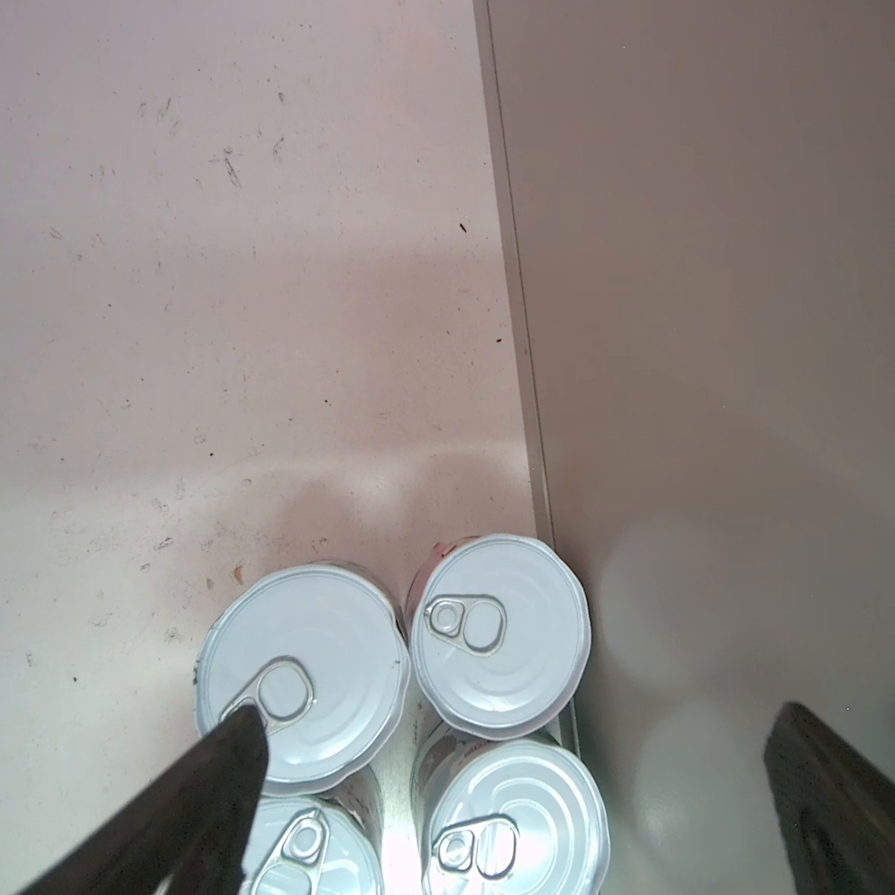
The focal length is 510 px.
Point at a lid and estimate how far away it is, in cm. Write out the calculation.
Pixel: (305, 654)
Opposite edges: (232, 605), (381, 746)
Span in the image = sqrt((381 - 232)**2 + (746 - 605)**2) = 205 px
Real span ~ 7.3 cm
Distance from the camera = focal length * real span / span in the image = 510 * 7.3 / 205 = 18.2 cm
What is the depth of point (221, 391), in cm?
25.4
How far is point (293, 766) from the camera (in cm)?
18.3
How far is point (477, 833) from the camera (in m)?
0.193
